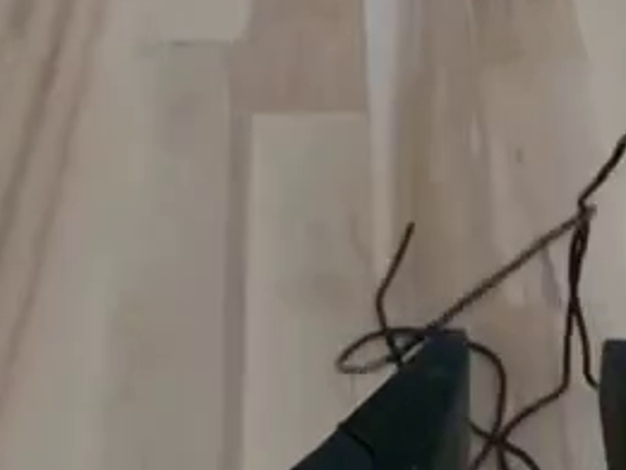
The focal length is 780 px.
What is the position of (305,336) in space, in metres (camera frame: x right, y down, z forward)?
(-0.001, 0.033, 0.259)

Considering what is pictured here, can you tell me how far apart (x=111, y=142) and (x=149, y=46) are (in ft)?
0.145

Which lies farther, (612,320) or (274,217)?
(274,217)

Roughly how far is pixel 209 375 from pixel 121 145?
9.4 cm

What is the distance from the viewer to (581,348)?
9.72 inches

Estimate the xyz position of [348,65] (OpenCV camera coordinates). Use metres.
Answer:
(0.015, -0.066, 0.306)

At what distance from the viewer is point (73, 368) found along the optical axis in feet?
0.861

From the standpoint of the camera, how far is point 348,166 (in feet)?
0.937

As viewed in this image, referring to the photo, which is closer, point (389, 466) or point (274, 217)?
point (389, 466)

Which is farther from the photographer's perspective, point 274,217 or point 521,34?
point 521,34

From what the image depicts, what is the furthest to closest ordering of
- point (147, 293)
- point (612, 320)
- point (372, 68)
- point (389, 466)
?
point (372, 68) → point (147, 293) → point (612, 320) → point (389, 466)

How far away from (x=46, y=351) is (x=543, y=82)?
0.199m

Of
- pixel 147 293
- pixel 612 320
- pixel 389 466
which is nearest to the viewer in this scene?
pixel 389 466

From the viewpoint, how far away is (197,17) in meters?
0.321

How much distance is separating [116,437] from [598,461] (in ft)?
0.487

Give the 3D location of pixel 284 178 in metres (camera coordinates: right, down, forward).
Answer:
(-0.009, -0.020, 0.286)

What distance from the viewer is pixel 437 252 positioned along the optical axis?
0.877 feet

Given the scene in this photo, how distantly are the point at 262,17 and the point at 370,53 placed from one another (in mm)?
46

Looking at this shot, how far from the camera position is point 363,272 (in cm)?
26.7

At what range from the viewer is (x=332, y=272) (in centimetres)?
26.8

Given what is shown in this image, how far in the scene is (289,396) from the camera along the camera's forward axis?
0.251 meters

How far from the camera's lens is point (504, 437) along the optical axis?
9.36 inches
